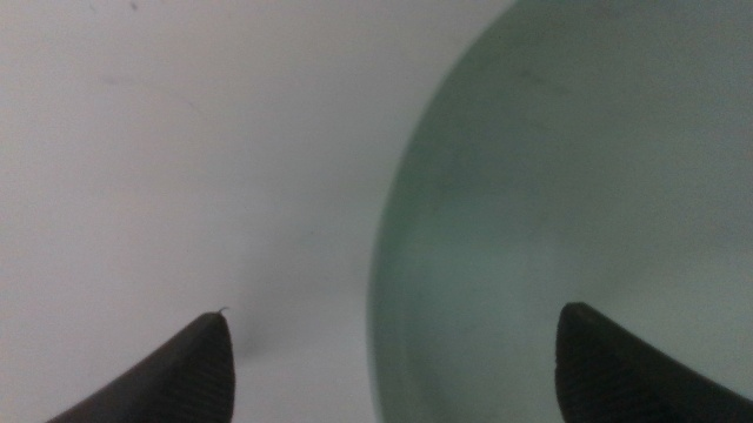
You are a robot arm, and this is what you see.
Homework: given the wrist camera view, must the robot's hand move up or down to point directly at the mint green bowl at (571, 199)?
The answer is up.
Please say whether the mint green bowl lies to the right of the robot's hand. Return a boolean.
true
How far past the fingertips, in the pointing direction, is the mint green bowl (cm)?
Something like 3.6 centimetres.
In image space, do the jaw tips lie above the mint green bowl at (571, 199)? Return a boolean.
False.
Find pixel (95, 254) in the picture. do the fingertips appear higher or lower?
In the picture, the fingertips appear lower than pixel (95, 254).
